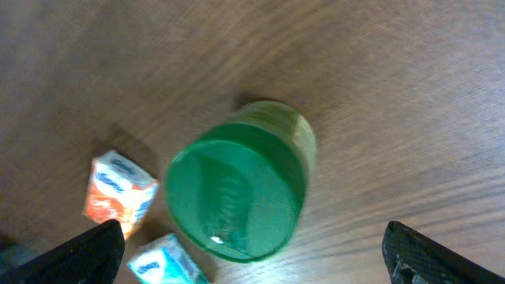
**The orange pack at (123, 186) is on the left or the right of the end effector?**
left

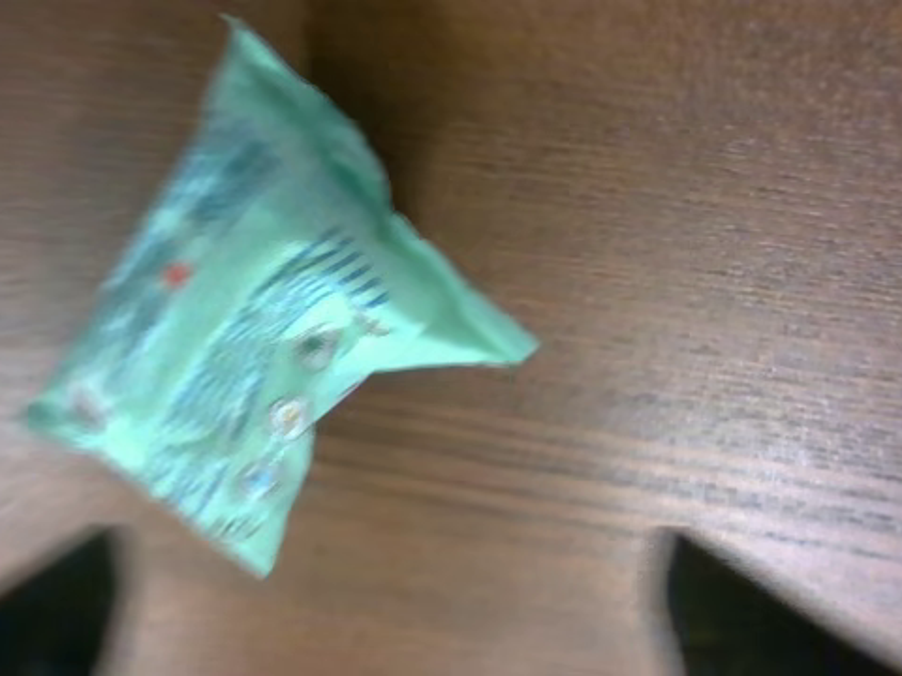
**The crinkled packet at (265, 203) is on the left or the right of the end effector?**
left

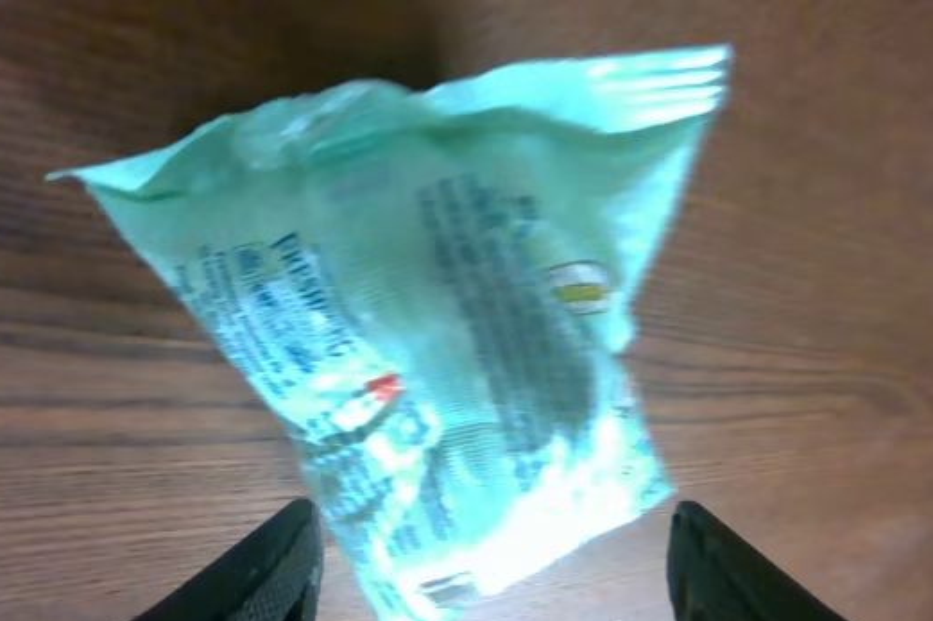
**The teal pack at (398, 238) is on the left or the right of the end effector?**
left

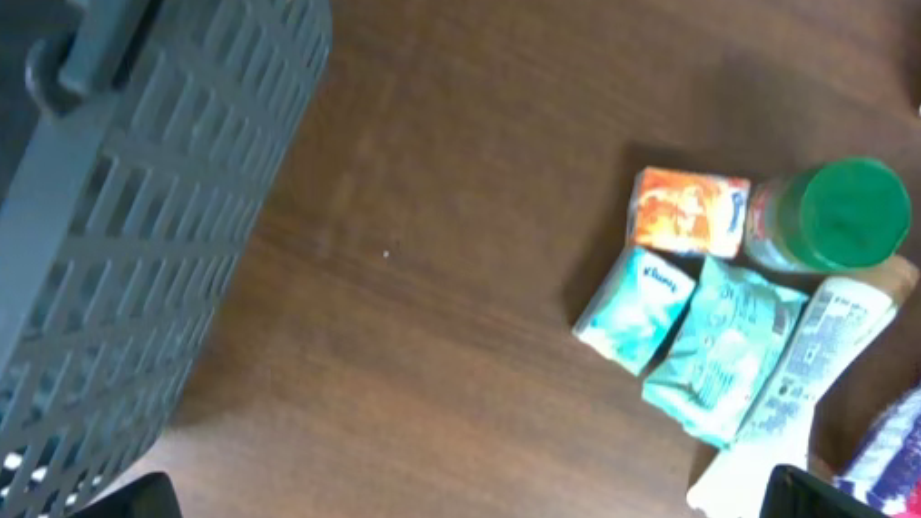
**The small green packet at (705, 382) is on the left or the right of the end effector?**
right

